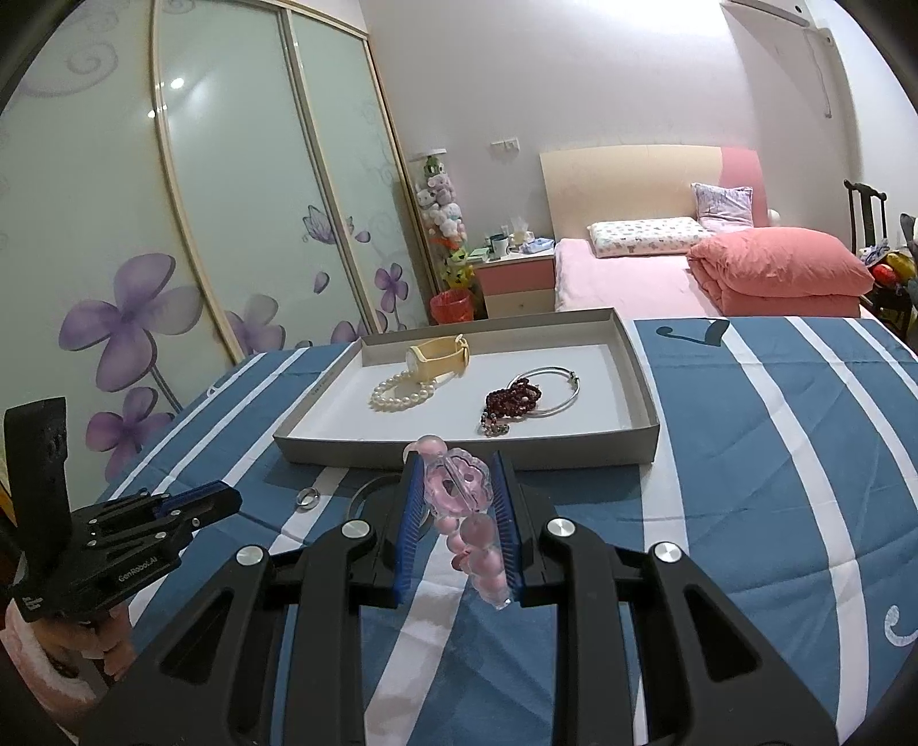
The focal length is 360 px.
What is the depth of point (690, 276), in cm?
121.1
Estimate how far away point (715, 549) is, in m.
0.145
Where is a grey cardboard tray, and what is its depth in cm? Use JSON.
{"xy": [320, 428], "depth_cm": 35.5}
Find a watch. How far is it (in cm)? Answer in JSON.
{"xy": [451, 358], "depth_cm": 37.5}
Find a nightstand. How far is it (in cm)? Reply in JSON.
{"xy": [517, 283], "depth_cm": 195.5}
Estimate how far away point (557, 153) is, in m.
1.741
